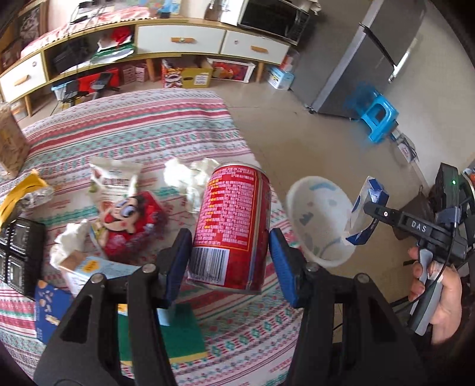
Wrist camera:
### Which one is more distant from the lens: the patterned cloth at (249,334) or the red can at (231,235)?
patterned cloth

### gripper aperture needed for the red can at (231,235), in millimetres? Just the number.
44

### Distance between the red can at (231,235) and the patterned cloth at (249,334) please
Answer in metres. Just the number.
0.164

